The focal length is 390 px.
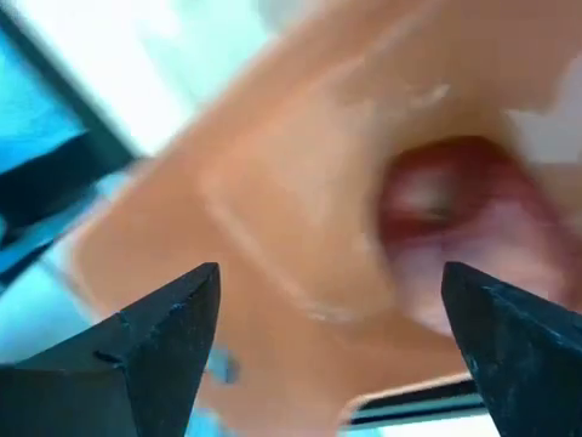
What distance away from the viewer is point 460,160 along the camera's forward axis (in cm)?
14.5

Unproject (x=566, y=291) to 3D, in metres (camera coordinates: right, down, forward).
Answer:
(0.099, 0.026, 0.137)

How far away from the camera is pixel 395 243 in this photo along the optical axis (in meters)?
0.148

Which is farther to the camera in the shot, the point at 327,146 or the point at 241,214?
the point at 241,214

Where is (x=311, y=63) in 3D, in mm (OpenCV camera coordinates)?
(8, -64, 164)

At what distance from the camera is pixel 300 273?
230mm

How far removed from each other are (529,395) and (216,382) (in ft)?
0.483

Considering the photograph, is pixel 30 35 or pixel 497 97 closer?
pixel 497 97

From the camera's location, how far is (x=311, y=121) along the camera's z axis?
17.8 cm

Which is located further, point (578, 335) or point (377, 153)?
point (377, 153)

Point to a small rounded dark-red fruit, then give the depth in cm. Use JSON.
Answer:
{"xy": [464, 225], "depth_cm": 13.4}

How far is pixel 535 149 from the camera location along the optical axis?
155 mm

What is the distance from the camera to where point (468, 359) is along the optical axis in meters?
0.093

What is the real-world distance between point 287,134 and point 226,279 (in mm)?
84

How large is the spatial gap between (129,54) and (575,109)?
0.192m

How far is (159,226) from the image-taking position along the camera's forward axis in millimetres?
187

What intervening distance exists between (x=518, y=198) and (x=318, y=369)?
0.138 m

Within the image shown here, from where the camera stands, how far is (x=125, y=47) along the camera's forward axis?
188mm
